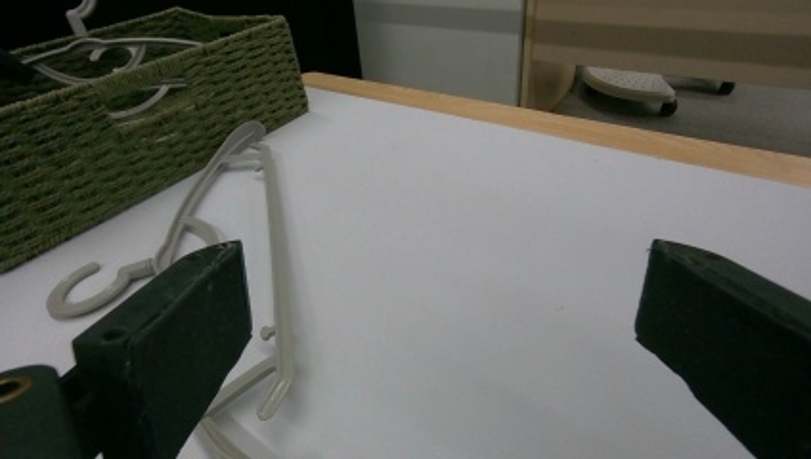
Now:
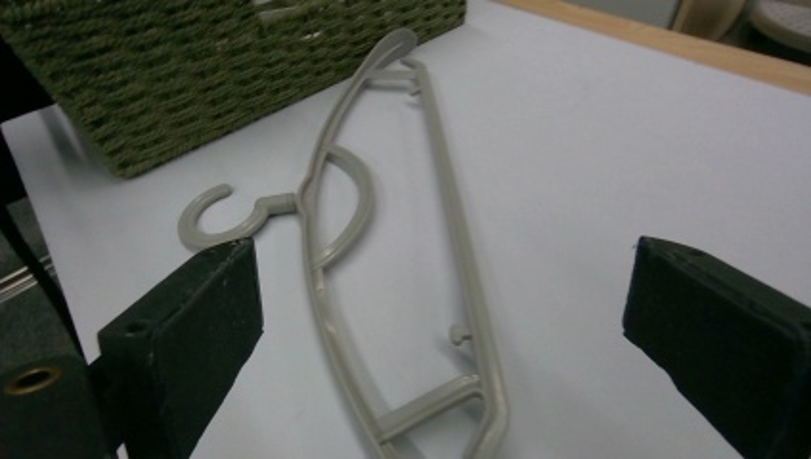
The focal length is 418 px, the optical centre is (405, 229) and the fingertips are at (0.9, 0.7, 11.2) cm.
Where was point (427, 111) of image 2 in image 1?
[267, 182]
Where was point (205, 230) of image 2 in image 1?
[73, 301]
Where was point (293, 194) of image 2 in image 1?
[151, 259]
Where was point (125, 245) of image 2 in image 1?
out of view
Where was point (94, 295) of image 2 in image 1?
out of view
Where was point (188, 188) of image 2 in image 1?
[58, 272]
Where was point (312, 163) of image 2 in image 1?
[170, 233]
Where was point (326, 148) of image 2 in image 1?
[183, 221]
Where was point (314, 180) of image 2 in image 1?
[171, 247]
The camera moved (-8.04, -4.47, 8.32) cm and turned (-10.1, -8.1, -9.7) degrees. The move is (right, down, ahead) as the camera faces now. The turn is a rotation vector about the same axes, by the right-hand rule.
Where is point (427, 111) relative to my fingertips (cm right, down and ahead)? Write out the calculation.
Same point in image 1: (267, 182)
Lens distortion: small
With the camera's turn undone = (267, 182) rotated by (10.1, 8.1, 9.7) degrees = (342, 90)
Disparity in x = 342 - 427 = -85 px
Pixels from centre = 342 - 405 = -63 px
Depth = (focal length * move right - pixels from centre * move ahead) / disparity = (418 * (-8.04) - (-63) * 8.32) / (-85) = (-3360.72 - (-524.16)) / (-85) = -2836.56 / (-85) = 33.4 cm
Right of the camera = (x - centre x) * depth / focal length = (427 - 405) * 33.4 / 418 = 1.8 cm
Down from the camera = (y - centre y) * depth / focal length = (111 - 229) * 33.4 / 418 = -9.4 cm
Offset = (right, down, depth) - fingertips = (1.8, -9.4, 33.4) - (0.9, 0.7, 11.2) = (0.9, -10.1, 22.2) cm
Would closing now pinch that exact spot? no
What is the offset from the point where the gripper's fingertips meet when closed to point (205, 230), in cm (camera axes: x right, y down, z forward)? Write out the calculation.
Same point in image 1: (73, 301)
Lens distortion: small
With the camera's turn undone = (73, 301) rotated by (10.1, 8.1, 9.7) degrees = (160, 177)
Disparity in y = 177 - 230 = -53 px
Pixels from centre = 177 - 229 = -52 px
Depth = (focal length * move down - pixels from centre * move ahead) / disparity = (418 * (-4.47) - (-52) * 8.32) / (-53) = (-1868.46 - (-432.64)) / (-53) = -1435.82 / (-53) = 27.1 cm
Right of the camera = (x - centre x) * depth / focal length = (205 - 405) * 27.1 / 418 = -13.0 cm
Down from the camera = (y - centre y) * depth / focal length = (230 - 229) * 27.1 / 418 = 0.1 cm
Offset = (right, down, depth) - fingertips = (-13.0, 0.1, 27.1) - (0.9, 0.7, 11.2) = (-13.9, -0.6, 15.9) cm
Would closing now pinch that exact spot? no
